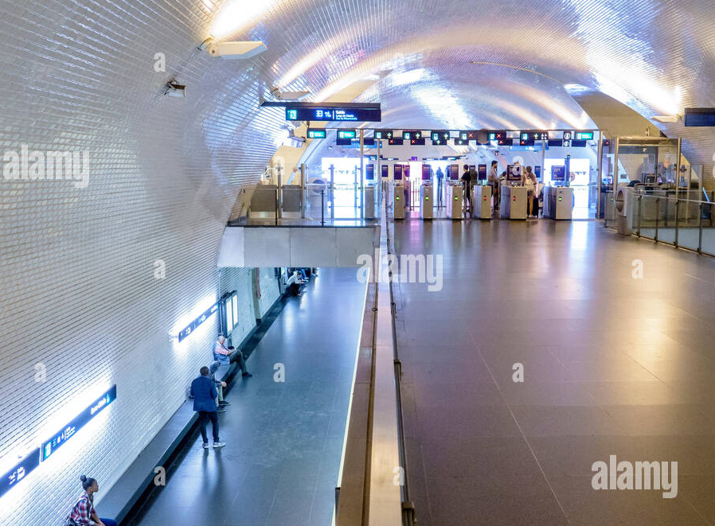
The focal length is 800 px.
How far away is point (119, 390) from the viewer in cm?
1299

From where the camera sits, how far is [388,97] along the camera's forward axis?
124 feet

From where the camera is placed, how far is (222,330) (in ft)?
67.8

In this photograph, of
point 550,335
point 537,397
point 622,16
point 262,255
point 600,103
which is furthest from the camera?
point 600,103

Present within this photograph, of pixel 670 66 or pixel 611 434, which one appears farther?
pixel 670 66

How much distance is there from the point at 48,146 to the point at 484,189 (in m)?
16.5

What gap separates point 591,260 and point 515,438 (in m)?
9.19

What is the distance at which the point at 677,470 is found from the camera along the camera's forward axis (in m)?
4.36

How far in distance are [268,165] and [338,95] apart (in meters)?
4.40

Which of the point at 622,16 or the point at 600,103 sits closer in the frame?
the point at 622,16

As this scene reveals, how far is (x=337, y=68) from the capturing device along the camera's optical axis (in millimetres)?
22345

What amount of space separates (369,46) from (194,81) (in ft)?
32.3

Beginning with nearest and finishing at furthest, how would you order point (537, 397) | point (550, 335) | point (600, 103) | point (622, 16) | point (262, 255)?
1. point (537, 397)
2. point (550, 335)
3. point (622, 16)
4. point (262, 255)
5. point (600, 103)

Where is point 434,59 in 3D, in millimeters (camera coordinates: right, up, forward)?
(2528, 6646, 26345)

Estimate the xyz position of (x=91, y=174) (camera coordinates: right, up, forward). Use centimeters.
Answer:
(-346, 114, 1068)

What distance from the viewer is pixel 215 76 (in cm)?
1295

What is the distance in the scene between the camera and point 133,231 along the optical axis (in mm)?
13221

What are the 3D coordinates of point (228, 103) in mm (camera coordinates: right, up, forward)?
(-2363, 2946, 15061)

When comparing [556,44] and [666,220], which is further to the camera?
[556,44]

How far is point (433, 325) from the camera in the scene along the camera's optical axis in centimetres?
821

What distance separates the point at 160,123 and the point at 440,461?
9.06 metres

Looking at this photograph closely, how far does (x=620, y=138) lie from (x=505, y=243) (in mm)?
9296

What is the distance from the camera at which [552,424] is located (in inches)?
202
